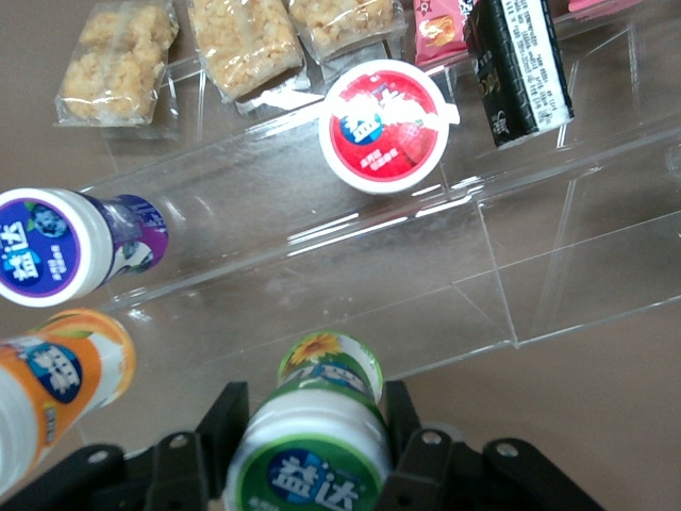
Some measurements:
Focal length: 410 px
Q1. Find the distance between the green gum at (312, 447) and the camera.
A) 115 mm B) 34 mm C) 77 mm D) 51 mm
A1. A) 115 mm

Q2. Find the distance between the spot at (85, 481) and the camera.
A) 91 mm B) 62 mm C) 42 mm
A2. A) 91 mm

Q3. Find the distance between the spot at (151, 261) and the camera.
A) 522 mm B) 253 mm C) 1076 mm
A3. B) 253 mm

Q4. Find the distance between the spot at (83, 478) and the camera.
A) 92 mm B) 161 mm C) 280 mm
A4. A) 92 mm

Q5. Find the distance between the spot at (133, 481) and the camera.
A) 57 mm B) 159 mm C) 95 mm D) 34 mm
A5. C) 95 mm

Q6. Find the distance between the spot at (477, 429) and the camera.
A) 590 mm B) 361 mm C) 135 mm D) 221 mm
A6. B) 361 mm

